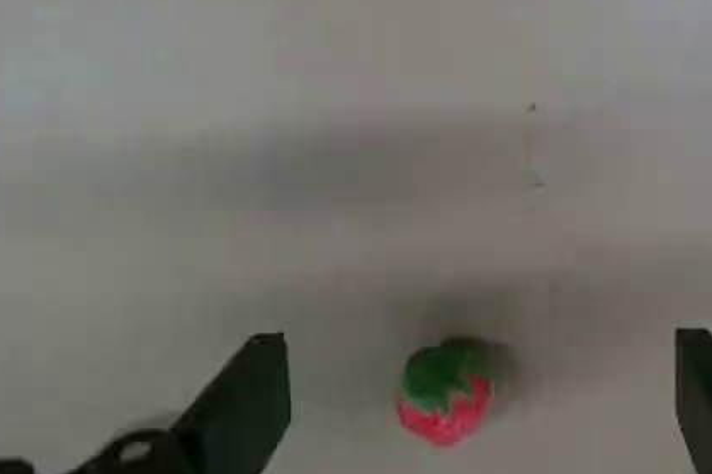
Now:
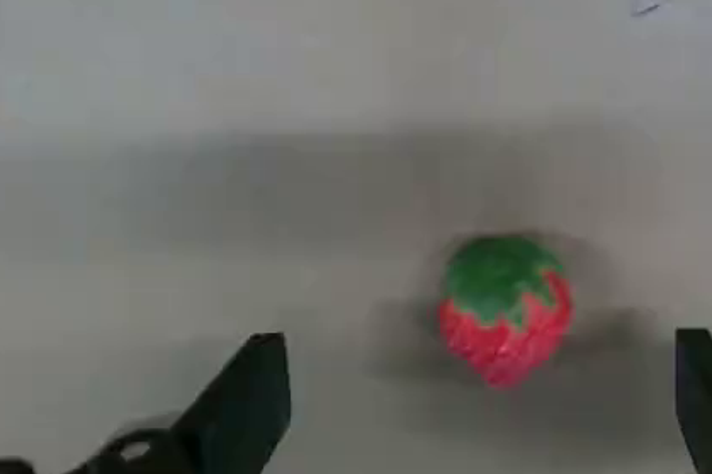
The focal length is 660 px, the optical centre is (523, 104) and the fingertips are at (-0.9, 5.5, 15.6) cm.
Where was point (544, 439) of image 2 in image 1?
out of view
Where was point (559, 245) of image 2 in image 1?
[483, 349]
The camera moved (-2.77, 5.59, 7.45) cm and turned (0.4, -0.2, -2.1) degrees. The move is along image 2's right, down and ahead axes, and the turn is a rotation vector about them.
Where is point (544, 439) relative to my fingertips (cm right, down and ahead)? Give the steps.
Match in image 1: out of view, so can't triangulate
Estimated depth ≈ 17.4 cm
Right of the camera = (x - centre x) · depth / focal length = (544 - 523) · 17.4 / 660 = 0.6 cm
Down from the camera = (y - centre y) · depth / focal length = (439 - 104) · 17.4 / 660 = 8.8 cm
Offset = (right, down, depth) - fingertips = (0.6, 8.8, 17.4) - (-0.9, 5.5, 15.6) = (1.5, 3.3, 1.8) cm
Is that point where the fingertips would close? no
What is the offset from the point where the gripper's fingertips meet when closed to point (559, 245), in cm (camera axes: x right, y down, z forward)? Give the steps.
Match in image 1: (483, 349)
Lens distortion: small
With the camera's turn undone = (483, 349) rotated by (-0.4, 0.2, 2.1) degrees = (476, 353)
Shift in y = 353 - 245 = 108 px
Pixels from centre = 353 - 104 = 249 px
Depth = (focal length · move down - pixels from centre · move ahead) / shift = (660 · 5.59 - 249 · 7.45) / 108 = (3689.4 - 1855.05) / 108 = 1834.35 / 108 = 17.0 cm
Right of the camera = (x - centre x) · depth / focal length = (559 - 523) · 17.0 / 660 = 0.9 cm
Down from the camera = (y - centre y) · depth / focal length = (245 - 104) · 17.0 / 660 = 3.6 cm
Offset = (right, down, depth) - fingertips = (0.9, 3.6, 17.0) - (-0.9, 5.5, 15.6) = (1.8, -1.9, 1.4) cm
Is that point where the fingertips would close? no
